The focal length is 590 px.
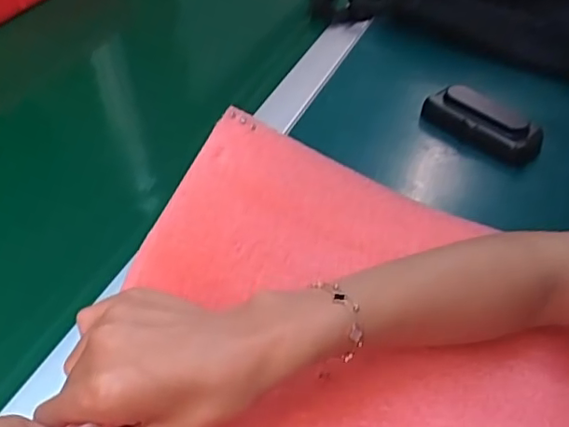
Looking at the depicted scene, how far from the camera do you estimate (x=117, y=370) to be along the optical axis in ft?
0.873

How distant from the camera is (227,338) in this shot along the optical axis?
0.285 m

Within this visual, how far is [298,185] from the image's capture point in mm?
418

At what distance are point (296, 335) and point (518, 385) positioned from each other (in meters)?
0.152

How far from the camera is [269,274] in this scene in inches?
15.30

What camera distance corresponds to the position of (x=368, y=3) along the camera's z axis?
679mm

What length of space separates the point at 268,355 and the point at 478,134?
0.318 metres

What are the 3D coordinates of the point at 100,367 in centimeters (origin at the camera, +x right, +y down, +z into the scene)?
(-8.3, 7.0, 26.7)

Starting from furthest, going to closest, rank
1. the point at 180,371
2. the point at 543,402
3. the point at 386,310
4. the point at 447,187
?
the point at 447,187 > the point at 543,402 > the point at 386,310 > the point at 180,371

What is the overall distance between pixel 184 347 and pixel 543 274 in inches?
7.96

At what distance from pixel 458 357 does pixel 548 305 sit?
6.3cm

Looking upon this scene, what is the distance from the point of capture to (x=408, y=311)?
31.3 cm

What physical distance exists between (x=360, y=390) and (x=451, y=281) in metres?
0.086

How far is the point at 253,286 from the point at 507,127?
0.894ft

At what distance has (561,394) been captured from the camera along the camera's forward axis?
0.344 meters

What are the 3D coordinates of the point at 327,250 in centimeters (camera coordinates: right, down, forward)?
(3.0, 2.5, 40.3)

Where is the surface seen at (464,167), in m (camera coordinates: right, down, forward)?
(0.157, -0.040, 0.516)

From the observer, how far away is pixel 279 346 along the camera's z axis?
0.943 feet

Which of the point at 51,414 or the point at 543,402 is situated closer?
the point at 51,414

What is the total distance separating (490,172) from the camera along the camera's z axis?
0.505 m

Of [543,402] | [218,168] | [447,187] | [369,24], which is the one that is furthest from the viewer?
[369,24]

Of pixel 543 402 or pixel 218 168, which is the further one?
pixel 218 168

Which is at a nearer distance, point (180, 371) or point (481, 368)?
point (180, 371)
